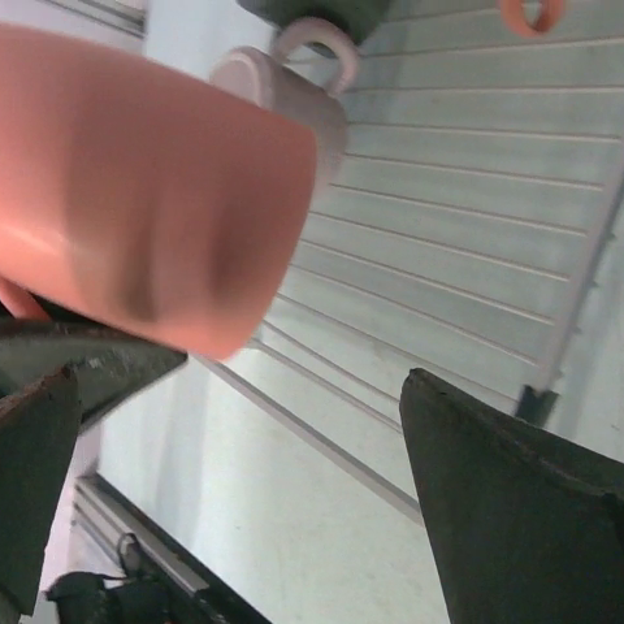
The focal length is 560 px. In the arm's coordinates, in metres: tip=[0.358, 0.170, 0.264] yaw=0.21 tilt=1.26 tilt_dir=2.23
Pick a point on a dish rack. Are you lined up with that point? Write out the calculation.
Dish rack: at (456, 234)
Where the gripper would land if it went straight down: (619, 383)
Offset right in the image ~ -0.092 m
Offset up in the image ~ 0.104 m
Image right, in the arm's axes = (cos(yaw), sin(yaw)) = (cos(0.21), sin(0.21)) = (0.978, 0.208)
Image up, in the arm's axes = (-sin(yaw), cos(yaw)) = (-0.208, 0.978)
Move = offset right * image right + offset up * image up = -0.092 * (0.978, 0.208) + 0.104 * (-0.208, 0.978) = (-0.112, 0.083) m
Target = tip + move = (0.358, 0.170) + (-0.112, 0.083) = (0.246, 0.253) m
Distance to move = sqrt((-0.112)**2 + 0.083**2) = 0.139 m
Lined up (within 0.02 m)? 0.139 >= 0.02, so no
